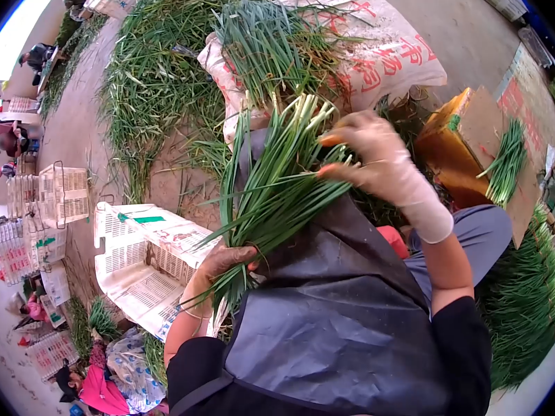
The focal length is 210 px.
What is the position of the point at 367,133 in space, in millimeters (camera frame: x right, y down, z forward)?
(105, -87, 223)

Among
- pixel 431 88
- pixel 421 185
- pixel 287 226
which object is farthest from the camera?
pixel 431 88

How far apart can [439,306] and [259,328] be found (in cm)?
28.4

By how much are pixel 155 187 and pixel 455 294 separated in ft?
4.11

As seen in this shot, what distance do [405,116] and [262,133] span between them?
0.69m

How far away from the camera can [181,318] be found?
0.35 m

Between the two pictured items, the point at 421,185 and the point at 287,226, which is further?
the point at 287,226

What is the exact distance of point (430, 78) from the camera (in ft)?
1.41

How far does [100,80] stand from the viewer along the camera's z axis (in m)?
1.08

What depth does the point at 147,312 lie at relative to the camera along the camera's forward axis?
0.76 meters

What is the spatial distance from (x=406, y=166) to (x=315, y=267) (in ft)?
0.66

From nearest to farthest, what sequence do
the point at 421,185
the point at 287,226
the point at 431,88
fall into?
the point at 421,185 → the point at 287,226 → the point at 431,88

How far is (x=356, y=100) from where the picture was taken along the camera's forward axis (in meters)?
0.50

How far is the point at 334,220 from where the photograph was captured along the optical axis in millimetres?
376

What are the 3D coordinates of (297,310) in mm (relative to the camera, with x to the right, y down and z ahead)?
(26, 133, 253)

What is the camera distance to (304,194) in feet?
1.12

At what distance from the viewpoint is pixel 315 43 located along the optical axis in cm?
40.3

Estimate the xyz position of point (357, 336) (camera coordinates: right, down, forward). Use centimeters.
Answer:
(9.2, 14.6, 19.7)

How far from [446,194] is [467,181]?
0.610ft

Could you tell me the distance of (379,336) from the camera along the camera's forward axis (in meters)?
0.19

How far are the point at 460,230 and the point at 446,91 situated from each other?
0.70m

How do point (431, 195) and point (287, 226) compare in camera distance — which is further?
point (287, 226)

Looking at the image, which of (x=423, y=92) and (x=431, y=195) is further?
(x=423, y=92)
